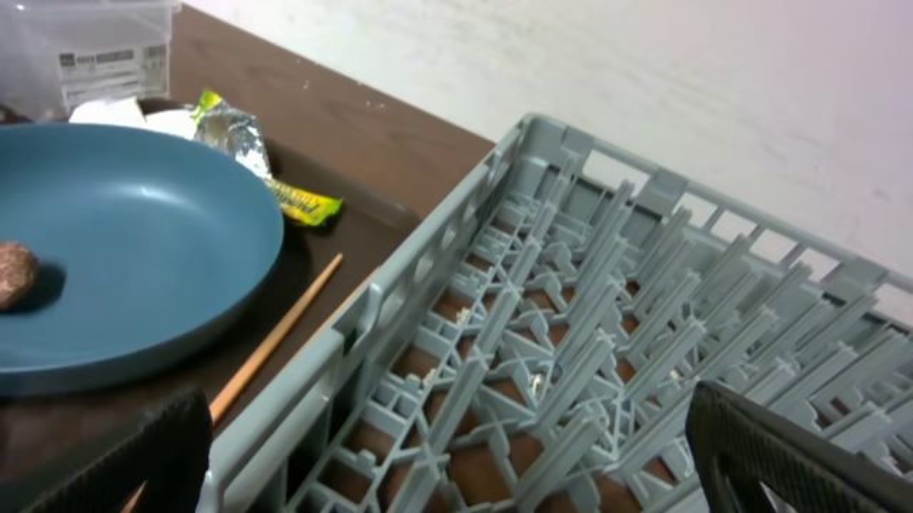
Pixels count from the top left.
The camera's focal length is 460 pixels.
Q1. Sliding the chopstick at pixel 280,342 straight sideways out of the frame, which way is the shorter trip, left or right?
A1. left

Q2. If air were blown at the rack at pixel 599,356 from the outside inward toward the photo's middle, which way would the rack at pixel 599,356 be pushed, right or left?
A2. left

